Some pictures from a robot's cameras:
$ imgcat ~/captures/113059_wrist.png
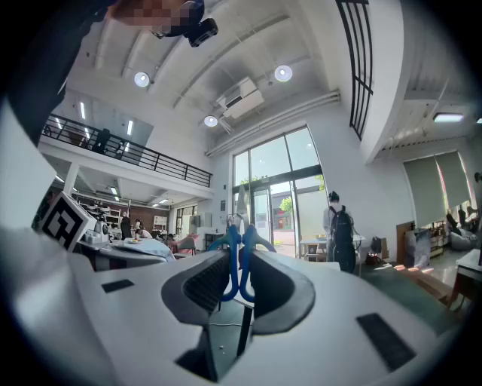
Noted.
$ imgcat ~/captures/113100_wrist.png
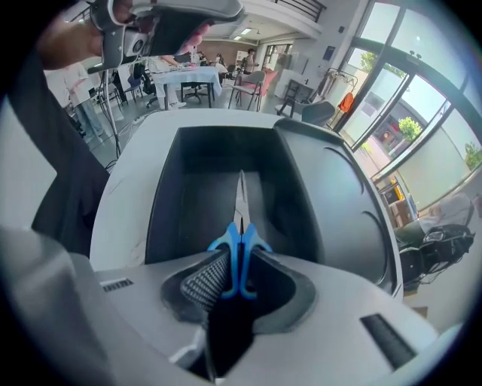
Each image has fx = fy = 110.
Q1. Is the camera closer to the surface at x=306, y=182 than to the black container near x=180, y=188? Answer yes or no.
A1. Yes.

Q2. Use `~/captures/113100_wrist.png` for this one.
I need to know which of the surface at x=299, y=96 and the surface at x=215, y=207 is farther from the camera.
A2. The surface at x=299, y=96.

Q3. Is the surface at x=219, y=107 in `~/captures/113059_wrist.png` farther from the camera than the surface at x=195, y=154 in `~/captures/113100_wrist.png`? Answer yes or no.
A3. Yes.

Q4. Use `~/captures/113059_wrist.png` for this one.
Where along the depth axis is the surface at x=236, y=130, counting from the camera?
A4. 4.56 meters.

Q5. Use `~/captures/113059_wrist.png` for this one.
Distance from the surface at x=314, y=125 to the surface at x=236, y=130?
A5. 3.06 meters.

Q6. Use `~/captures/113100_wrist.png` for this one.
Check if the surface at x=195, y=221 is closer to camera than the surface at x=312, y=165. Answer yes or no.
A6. No.

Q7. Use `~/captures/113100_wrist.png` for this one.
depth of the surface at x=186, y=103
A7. 1.76 meters.

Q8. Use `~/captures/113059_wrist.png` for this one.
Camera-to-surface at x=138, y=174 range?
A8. 2.81 meters.

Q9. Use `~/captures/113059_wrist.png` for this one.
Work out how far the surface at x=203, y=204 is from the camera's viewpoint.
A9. 5.00 meters.

